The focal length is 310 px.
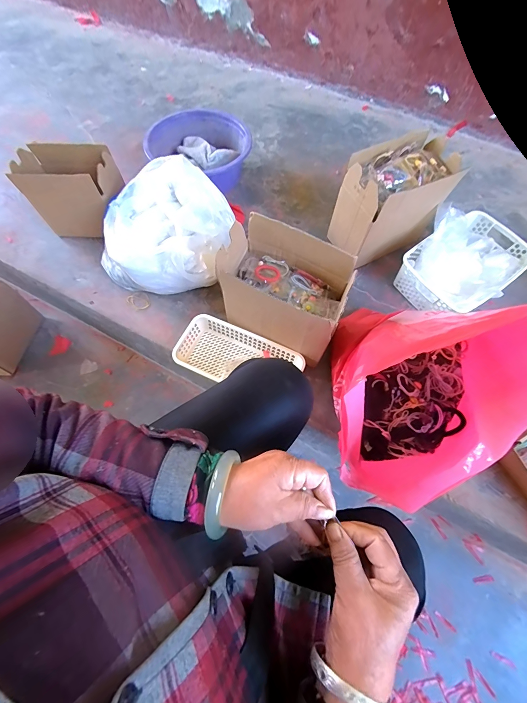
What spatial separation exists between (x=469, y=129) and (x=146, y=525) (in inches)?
58.23

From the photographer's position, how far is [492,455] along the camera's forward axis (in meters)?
0.384

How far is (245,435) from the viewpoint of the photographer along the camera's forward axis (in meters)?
0.412

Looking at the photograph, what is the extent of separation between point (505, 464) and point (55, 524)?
730 mm

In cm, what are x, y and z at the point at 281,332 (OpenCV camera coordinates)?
(3.5, -3.7, 61.5)

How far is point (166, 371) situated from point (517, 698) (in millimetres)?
1055

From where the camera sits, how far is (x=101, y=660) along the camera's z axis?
0.155m

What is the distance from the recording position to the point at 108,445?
0.913ft

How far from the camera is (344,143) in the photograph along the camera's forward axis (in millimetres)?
1025

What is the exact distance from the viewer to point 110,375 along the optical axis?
2.919ft

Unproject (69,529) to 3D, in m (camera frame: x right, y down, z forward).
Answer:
(-0.123, 0.113, 0.195)

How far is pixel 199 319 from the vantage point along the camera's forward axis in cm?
69.0

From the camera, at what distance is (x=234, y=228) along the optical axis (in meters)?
0.570

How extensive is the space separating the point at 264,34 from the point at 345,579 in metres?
1.564

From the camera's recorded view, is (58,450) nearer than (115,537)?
No

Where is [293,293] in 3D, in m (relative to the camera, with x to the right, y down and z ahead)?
(0.059, -0.114, 0.605)

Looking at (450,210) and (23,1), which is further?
(23,1)

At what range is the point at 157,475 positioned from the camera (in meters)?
0.268

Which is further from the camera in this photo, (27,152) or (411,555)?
(27,152)

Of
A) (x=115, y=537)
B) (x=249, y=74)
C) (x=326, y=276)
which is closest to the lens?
(x=115, y=537)

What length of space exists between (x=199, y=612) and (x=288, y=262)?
560mm

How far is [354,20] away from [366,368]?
121.0cm

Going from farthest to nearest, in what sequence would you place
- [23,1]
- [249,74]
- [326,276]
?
1. [23,1]
2. [249,74]
3. [326,276]
